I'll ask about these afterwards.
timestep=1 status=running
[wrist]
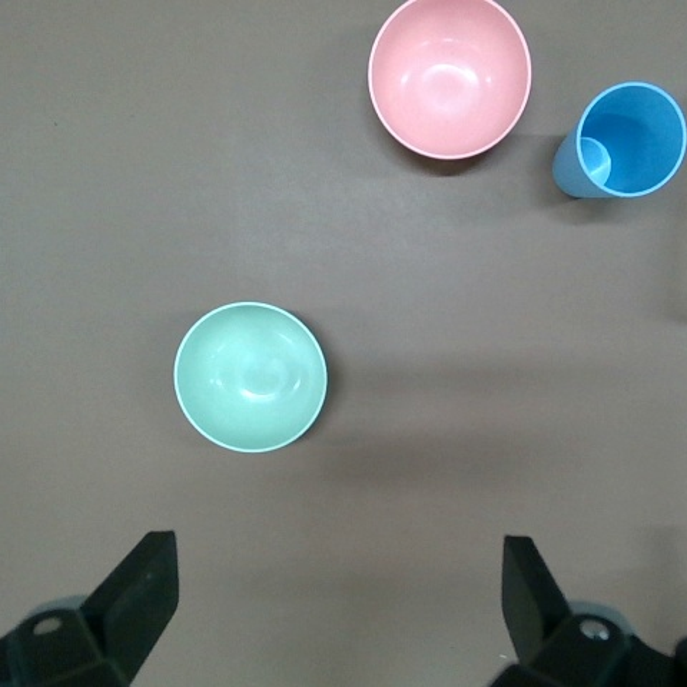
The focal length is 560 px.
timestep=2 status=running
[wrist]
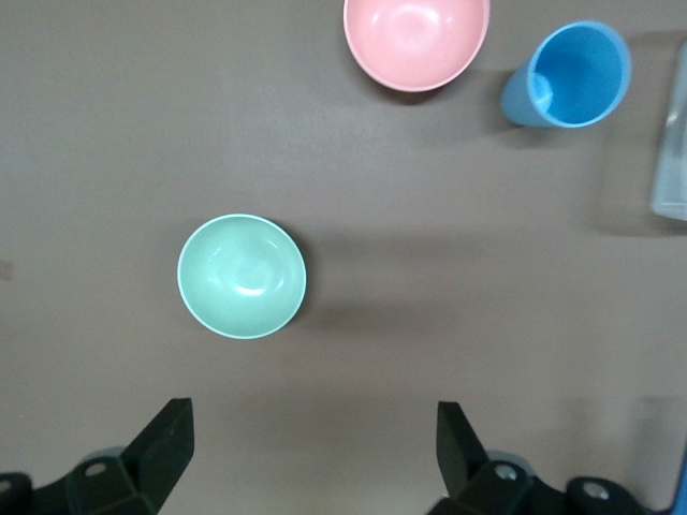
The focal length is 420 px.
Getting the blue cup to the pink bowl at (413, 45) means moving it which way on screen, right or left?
Left
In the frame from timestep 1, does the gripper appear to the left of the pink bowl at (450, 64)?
Yep
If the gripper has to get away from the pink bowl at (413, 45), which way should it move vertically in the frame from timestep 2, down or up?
Down
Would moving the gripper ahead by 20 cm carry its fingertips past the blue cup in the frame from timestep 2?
Nope
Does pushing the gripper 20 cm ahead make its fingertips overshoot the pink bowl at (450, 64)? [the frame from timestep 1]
Nope
